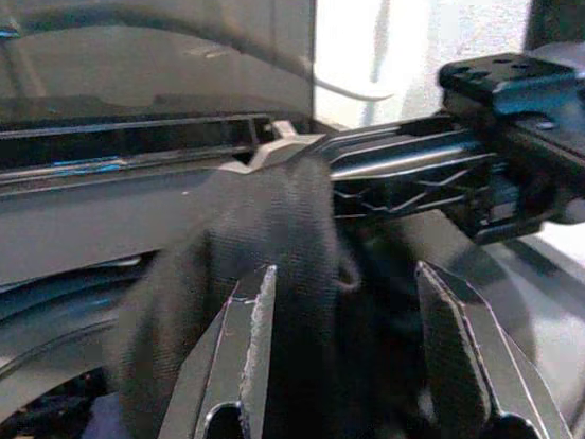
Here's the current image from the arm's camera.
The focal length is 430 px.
the spot at (554, 103) z-depth: 13.4 cm
farther from camera (the spot at (396, 171) vs the spot at (163, 313)): the spot at (396, 171)
true distance the spot at (554, 103) to the spot at (163, 313): 13.2 cm
real distance the spot at (53, 185) to the spot at (396, 171): 22.5 cm
camera range to the spot at (527, 161): 12.5 cm
which nearer the spot at (53, 185) or the spot at (573, 68): the spot at (573, 68)
the spot at (527, 161) → the spot at (56, 135) length: 26.2 cm
estimated depth of the spot at (56, 135): 26.9 cm
